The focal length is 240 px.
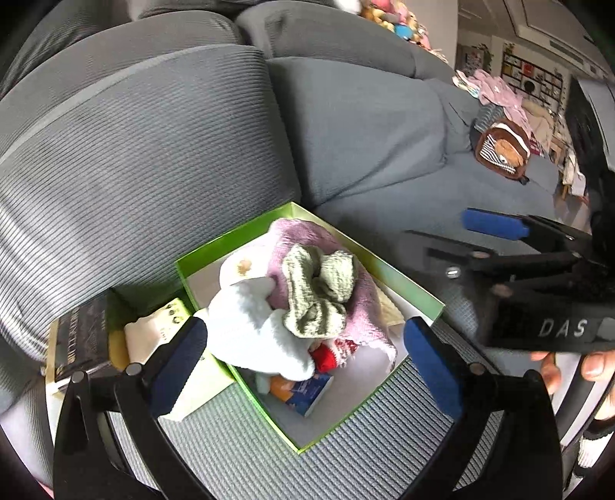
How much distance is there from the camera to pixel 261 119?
0.310 meters

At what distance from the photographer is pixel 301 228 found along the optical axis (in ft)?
0.813

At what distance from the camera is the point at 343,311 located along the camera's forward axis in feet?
0.647

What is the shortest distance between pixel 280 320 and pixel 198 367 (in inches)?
4.25

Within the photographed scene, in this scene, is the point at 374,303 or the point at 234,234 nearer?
the point at 374,303

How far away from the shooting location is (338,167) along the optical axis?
18.82 inches

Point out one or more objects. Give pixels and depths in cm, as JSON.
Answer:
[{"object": "green box", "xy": [404, 280], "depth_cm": 25.1}, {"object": "pink cloth", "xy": [304, 234], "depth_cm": 24.3}, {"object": "white plush", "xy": [250, 327], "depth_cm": 16.2}, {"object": "glossy printed packet", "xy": [304, 392], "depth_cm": 19.9}, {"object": "olive cloth", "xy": [319, 296], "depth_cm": 20.2}, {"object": "sofa", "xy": [162, 161], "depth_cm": 23.7}]

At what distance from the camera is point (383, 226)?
0.456 meters

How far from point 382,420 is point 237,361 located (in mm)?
166

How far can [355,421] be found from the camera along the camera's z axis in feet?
0.650

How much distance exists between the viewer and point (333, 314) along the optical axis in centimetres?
19.4

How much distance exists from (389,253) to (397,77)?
21.43 inches

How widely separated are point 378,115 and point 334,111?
0.418ft

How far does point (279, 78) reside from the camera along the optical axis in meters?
0.356

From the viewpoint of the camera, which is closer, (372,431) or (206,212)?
(372,431)

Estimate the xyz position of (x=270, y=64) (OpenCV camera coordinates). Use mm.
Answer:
(-75, -375, 358)

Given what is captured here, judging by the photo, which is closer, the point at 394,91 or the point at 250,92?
the point at 250,92

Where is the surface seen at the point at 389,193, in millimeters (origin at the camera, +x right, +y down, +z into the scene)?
(201, -144, 547)
